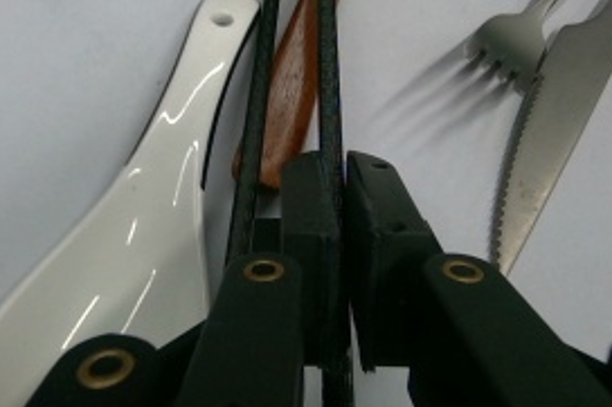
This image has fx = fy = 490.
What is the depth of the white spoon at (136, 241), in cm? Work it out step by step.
True size ~ 2.7 cm
Endpoints: (90, 211), (208, 289)
Size in pixels = sqrt((208 - 90)**2 + (289 - 211)**2) = 141 px
Depth = focal length * true size / size in pixels = 490 * 2.7 / 141 = 9.4 cm
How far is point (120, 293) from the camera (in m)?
0.09
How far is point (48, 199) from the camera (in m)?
0.12
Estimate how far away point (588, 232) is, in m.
0.14
